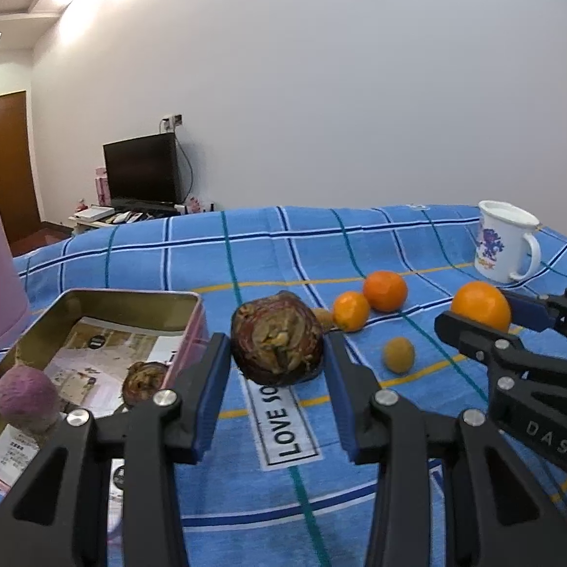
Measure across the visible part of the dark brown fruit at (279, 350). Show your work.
True size: about 3.8 cm
Opposite edges: (262, 297), (291, 384)
Apparent size = sqrt((291 - 262)^2 + (384 - 297)^2) = 92 px
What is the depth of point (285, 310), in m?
0.120
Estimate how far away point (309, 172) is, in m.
1.390
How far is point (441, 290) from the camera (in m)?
0.318
